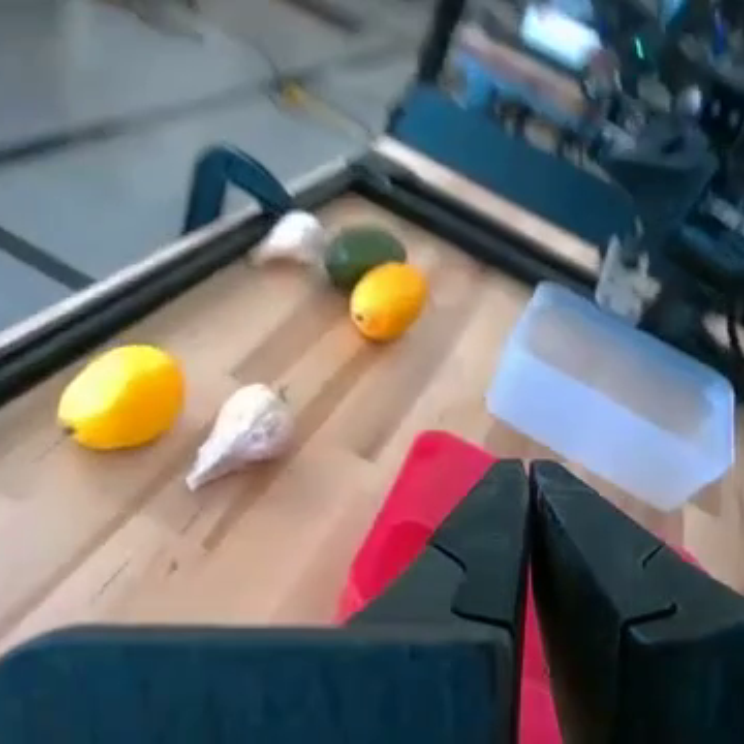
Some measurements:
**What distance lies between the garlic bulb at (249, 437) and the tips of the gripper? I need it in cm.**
29.6 cm

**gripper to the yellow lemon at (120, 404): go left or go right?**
left

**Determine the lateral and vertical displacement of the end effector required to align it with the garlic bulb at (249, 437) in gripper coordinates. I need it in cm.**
left 13.5 cm / down 10.3 cm

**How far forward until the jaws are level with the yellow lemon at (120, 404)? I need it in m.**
0.223 m

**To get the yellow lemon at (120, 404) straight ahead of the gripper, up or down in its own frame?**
down

